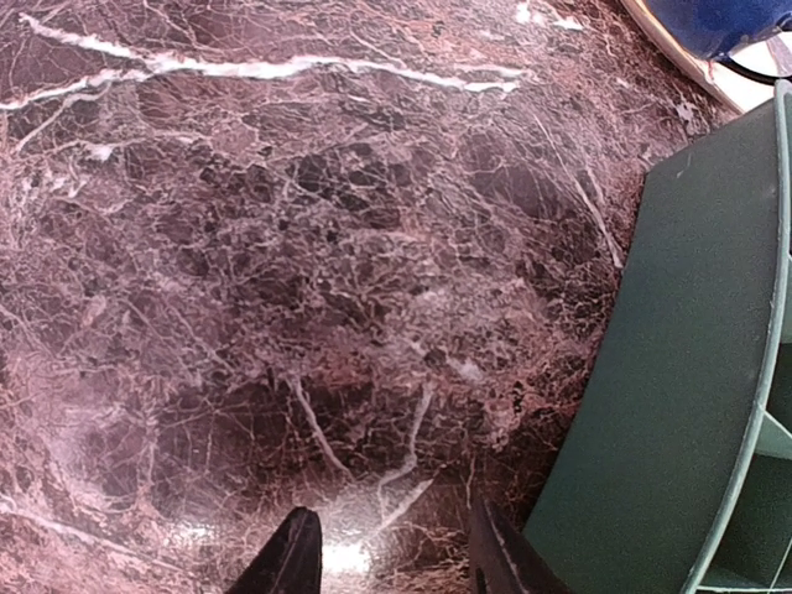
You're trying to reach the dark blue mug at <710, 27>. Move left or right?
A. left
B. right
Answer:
B
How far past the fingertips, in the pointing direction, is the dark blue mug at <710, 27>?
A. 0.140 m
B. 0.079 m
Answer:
A
